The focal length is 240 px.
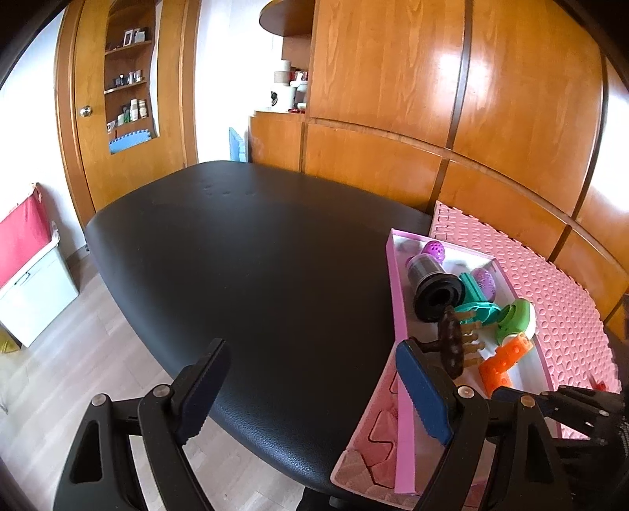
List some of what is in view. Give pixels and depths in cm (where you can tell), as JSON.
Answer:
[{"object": "red cloth", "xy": [19, 235]}, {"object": "box", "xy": [400, 298], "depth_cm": 21.8}, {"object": "black table", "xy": [235, 256], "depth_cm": 35.0}, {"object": "white bin", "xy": [35, 291]}]

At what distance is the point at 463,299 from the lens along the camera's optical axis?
216 millimetres

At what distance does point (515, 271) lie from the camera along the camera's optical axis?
1.126 ft

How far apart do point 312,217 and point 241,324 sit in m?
0.27

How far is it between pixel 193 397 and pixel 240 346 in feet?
0.57

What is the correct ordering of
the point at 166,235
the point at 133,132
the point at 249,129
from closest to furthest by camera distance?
the point at 166,235
the point at 249,129
the point at 133,132

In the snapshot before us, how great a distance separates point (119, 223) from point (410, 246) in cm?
59.8

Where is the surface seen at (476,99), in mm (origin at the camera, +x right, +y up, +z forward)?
(359, 383, 332)

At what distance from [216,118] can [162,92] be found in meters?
0.47

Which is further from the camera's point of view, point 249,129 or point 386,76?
point 249,129

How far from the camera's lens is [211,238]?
1.251ft

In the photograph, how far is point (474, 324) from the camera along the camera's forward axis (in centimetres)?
16.2

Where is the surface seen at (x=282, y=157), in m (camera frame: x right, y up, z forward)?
(-0.095, 0.366, 0.695)

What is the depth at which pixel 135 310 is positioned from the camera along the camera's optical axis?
0.27 meters

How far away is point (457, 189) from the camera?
483mm

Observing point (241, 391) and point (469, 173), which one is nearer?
point (241, 391)

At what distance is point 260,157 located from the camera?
2.459ft

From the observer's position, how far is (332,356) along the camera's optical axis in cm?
23.0
